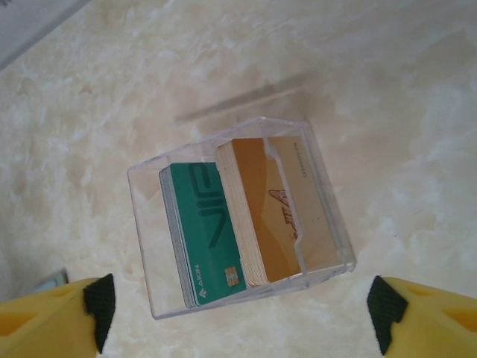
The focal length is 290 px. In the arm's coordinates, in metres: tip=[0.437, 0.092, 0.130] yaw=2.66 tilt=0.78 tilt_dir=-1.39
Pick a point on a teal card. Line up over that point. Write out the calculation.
Teal card: at (202, 232)
Spot straight below the gripper: (329, 256)
Error right in the image ≈ -0.062 m
Error up in the image ≈ 0.017 m
Image right, in the arm's axes = (cos(yaw), sin(yaw)) = (cos(2.66), sin(2.66)) = (-0.886, 0.463)
Image up, in the arm's axes = (-sin(yaw), cos(yaw)) = (-0.463, -0.886)
Move = error right · image right + error up · image up = -0.062 · (-0.886, 0.463) + 0.017 · (-0.463, -0.886) = (0.047, -0.044) m
Goal = tip + move = (0.437, 0.092) + (0.047, -0.044) = (0.484, 0.048) m
Distance to move = √(0.047² + (-0.044)²) = 0.064 m
Already lined up (within 0.02 m)? 0.064 ≥ 0.02, so no
